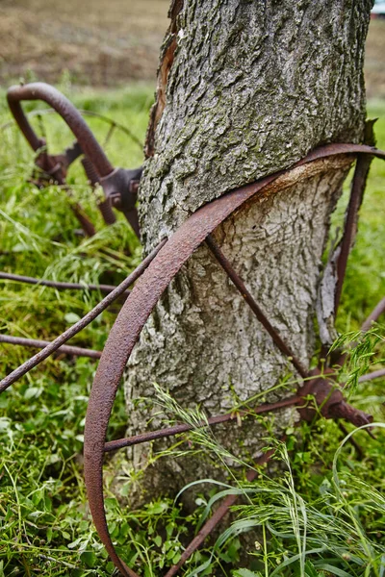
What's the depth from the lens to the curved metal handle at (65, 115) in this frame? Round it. roughly 6 feet
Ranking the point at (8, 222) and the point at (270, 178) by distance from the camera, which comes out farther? the point at (8, 222)
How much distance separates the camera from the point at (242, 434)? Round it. roughly 6 feet
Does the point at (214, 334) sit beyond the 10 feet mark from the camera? no
